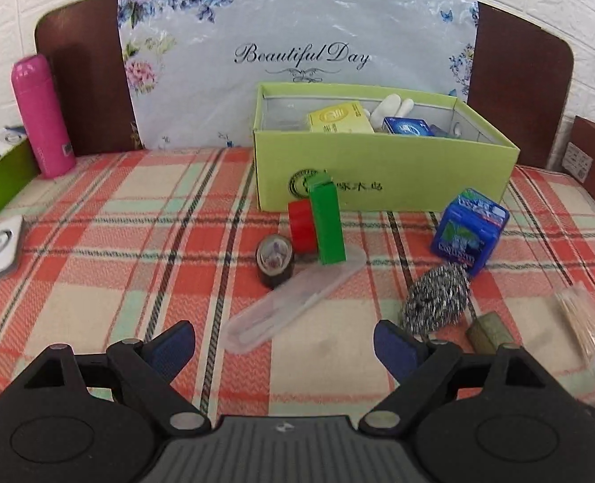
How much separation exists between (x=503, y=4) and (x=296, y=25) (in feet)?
1.049

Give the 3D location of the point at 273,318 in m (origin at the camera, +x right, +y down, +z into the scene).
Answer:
(-0.017, 0.055, 0.233)

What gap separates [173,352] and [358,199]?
25.2 centimetres

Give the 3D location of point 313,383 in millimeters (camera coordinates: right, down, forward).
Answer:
(11, 92, 200)

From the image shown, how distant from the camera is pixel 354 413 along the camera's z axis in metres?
0.184

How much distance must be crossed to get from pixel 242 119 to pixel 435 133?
26.9 centimetres

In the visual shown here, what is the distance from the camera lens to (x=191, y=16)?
33.2 centimetres

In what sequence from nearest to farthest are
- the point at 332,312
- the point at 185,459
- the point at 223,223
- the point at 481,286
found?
the point at 185,459 < the point at 332,312 < the point at 481,286 < the point at 223,223

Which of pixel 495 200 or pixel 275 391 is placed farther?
pixel 495 200

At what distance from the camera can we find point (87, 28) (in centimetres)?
32.3

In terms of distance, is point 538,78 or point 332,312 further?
point 538,78

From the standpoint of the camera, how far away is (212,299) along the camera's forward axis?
0.818 feet

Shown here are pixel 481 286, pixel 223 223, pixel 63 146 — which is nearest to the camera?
pixel 481 286

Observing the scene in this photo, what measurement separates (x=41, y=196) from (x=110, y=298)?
256 mm

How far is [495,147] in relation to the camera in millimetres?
283

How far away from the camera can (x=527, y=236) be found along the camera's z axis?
0.322 meters

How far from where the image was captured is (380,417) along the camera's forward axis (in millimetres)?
62

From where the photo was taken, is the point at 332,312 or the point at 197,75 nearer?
the point at 332,312

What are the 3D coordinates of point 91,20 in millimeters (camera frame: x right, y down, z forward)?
(-282, -311, 316)

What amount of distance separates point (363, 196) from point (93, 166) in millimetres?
380

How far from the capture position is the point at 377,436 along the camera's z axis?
57 mm

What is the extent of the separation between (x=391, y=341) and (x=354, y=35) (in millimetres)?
385

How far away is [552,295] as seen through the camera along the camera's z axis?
0.840 ft
